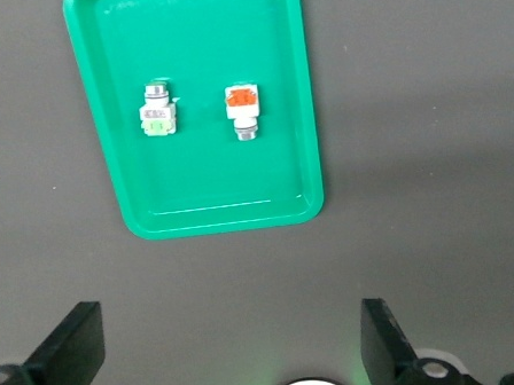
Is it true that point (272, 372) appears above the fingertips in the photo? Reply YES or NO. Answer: NO.
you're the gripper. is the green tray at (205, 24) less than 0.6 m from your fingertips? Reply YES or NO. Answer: YES.
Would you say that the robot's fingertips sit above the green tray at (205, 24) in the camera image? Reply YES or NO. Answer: NO.
